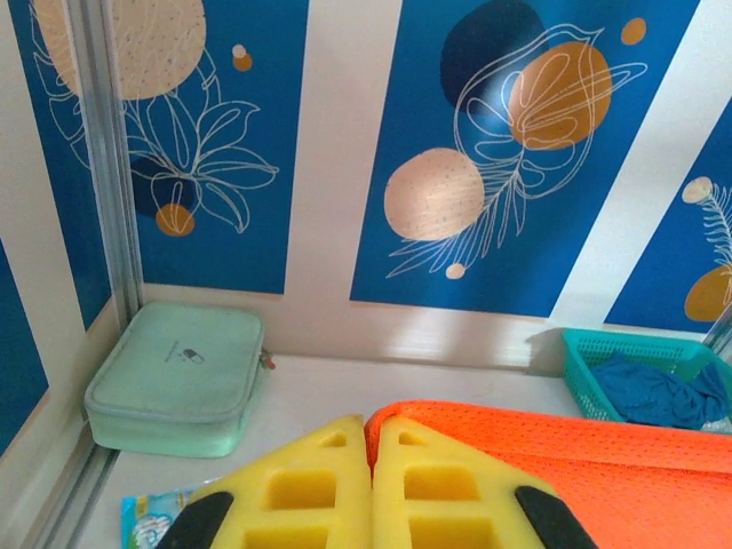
[INFO] depth separation point (299, 17) to point (332, 183): 130 mm
[INFO] point (569, 289) depth estimate: 884 mm
[INFO] distance from point (299, 17) to point (332, 183): 239 mm
[INFO] point (424, 453) distance from point (214, 334): 760 mm
[INFO] point (214, 334) depth estimate: 779 mm
